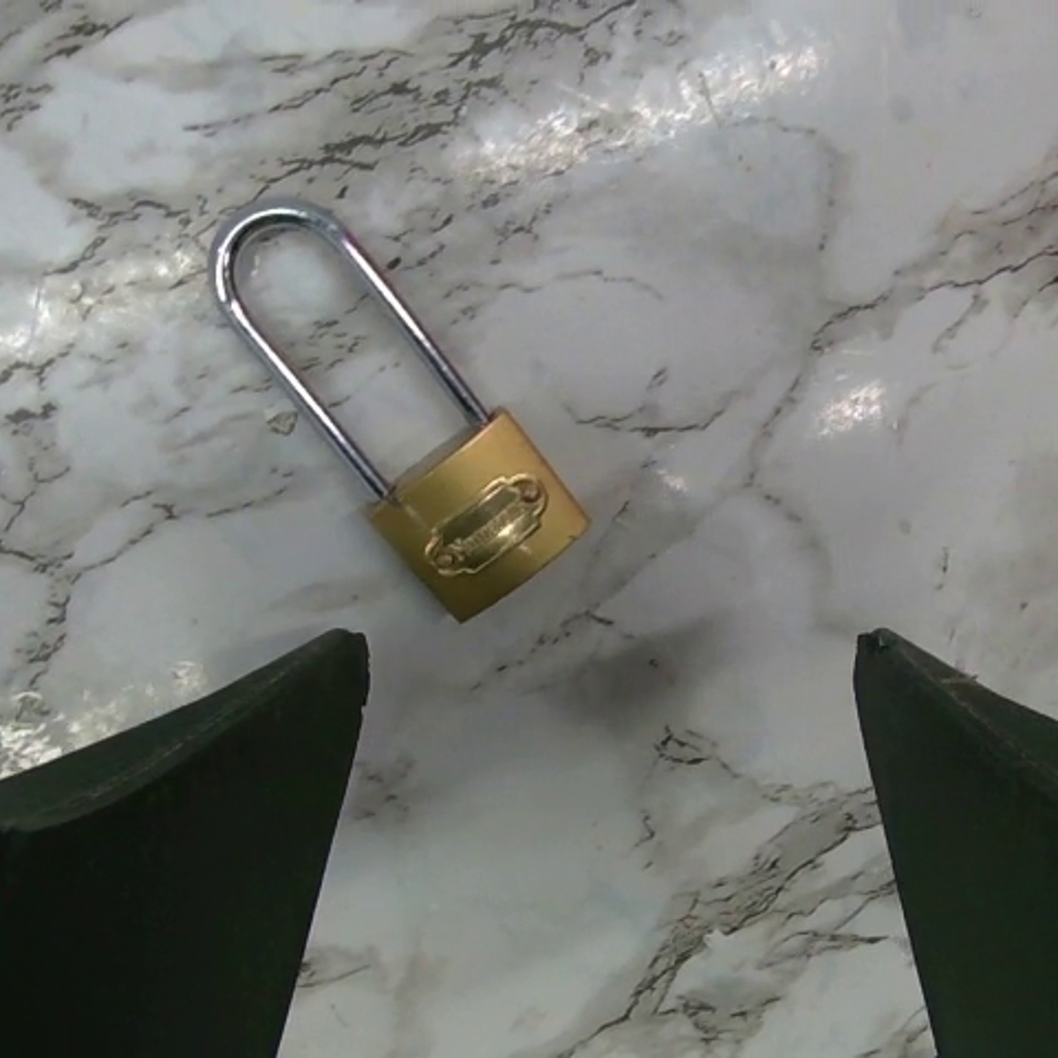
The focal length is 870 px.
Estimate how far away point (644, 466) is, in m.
0.166
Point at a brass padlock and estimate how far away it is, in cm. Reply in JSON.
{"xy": [479, 516], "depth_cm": 14.6}
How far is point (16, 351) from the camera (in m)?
0.132
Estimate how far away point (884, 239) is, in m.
0.168
